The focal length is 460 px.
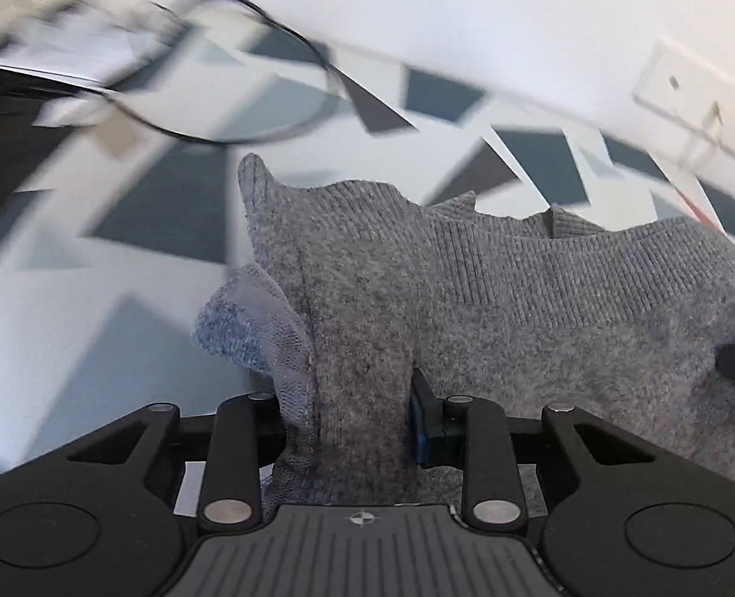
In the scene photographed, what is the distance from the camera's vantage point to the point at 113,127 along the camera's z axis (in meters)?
0.35

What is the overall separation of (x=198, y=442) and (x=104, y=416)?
0.17 m

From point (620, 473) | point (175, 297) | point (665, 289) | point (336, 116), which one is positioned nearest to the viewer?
point (620, 473)

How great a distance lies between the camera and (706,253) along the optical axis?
181mm

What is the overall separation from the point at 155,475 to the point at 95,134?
14.92 inches

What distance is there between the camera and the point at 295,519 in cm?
6.3

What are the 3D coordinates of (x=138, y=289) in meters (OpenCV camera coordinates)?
(-0.145, -0.004, 0.268)

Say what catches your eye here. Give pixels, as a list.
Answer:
- grey knit sweater [543,295]

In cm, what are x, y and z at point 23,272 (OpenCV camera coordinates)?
(-23.4, -1.4, 25.0)

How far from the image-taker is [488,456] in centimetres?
8.0

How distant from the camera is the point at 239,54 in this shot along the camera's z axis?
446 mm

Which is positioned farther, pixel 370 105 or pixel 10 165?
pixel 370 105

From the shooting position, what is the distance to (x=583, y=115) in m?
0.53

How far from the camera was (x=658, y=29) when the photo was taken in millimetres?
410

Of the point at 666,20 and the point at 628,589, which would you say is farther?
the point at 666,20

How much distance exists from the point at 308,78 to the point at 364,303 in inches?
15.32

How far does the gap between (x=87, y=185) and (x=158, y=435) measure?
1.008 feet

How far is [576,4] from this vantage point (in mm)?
418
